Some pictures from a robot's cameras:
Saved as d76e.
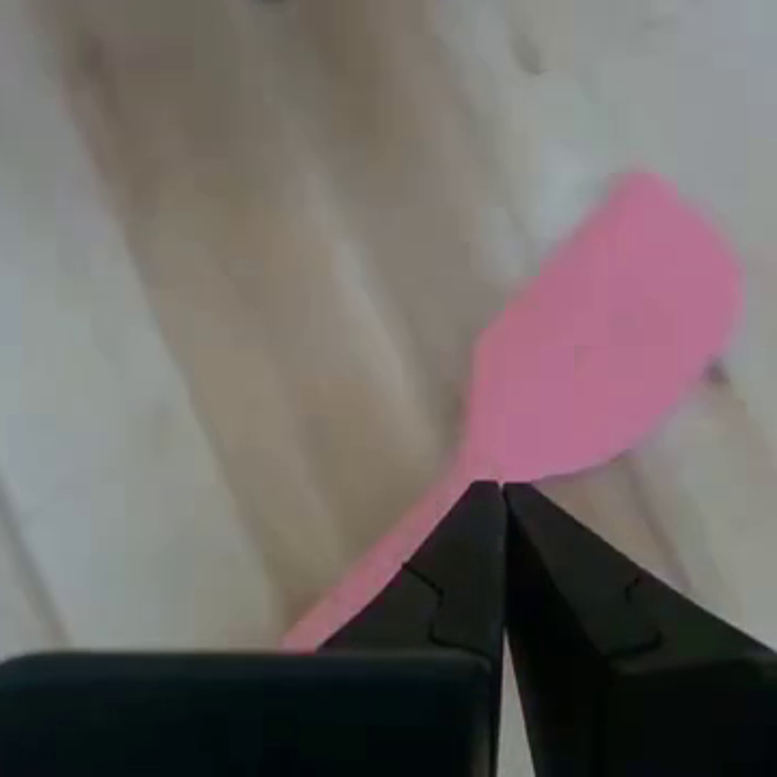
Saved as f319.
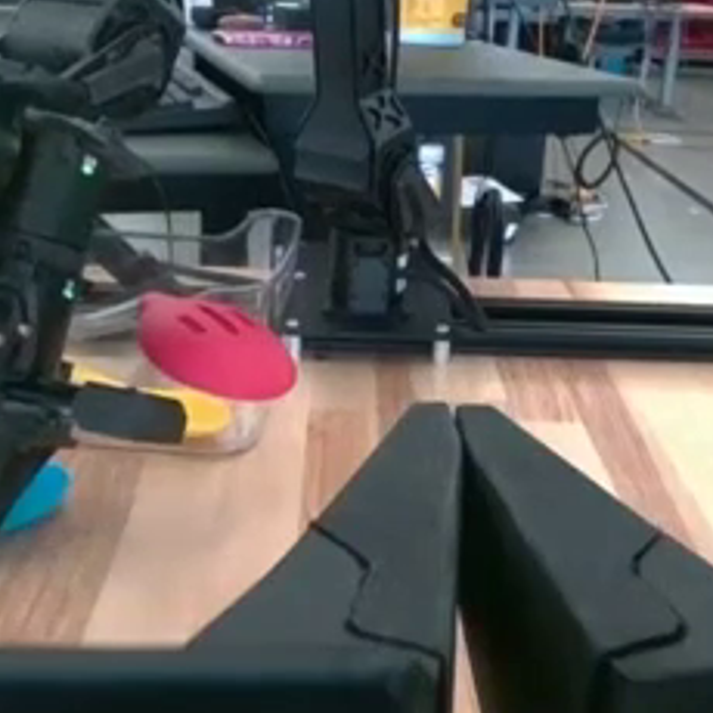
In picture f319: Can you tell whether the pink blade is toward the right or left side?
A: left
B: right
A
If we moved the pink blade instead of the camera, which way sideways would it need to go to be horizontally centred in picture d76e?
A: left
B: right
A
